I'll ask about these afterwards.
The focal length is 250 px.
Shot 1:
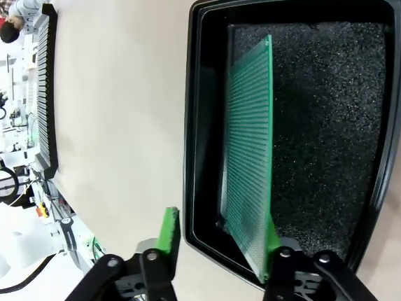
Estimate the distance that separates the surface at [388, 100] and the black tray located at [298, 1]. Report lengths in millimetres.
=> about 69 millimeters
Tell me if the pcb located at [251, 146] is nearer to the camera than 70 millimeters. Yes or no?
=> no
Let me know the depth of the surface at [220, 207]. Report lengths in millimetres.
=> about 203 millimeters
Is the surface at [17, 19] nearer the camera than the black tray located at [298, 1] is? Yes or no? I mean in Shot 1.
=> no
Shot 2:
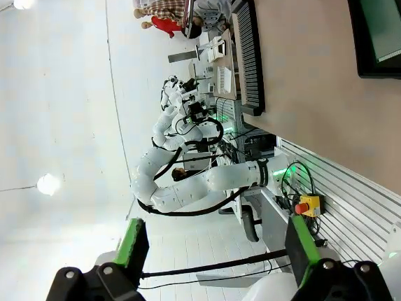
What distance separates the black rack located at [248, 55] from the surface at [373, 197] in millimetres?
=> about 696 millimeters
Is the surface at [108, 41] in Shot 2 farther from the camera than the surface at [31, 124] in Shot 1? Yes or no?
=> yes
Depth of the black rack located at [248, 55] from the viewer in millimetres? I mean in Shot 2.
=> about 948 millimeters
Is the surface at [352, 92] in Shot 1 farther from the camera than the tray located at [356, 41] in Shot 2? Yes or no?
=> no
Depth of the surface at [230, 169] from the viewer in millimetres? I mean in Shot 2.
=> about 1103 millimeters
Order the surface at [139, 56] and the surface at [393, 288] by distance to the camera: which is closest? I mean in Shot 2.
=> the surface at [393, 288]
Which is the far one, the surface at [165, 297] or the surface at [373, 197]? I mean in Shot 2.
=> the surface at [165, 297]
